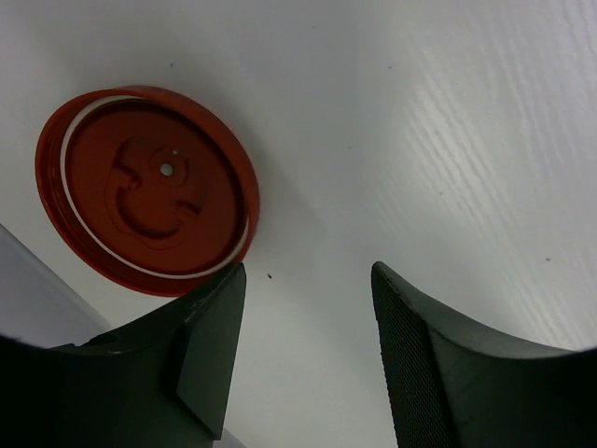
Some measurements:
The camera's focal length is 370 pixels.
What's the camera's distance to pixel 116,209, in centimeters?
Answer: Approximately 20.4 centimeters.
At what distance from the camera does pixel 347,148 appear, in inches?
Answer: Depth: 6.9 inches.
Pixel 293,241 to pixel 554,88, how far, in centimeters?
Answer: I'd say 14.0 centimeters.
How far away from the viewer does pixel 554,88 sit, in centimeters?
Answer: Looks like 15.1 centimeters.
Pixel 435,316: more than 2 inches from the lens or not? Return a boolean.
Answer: True
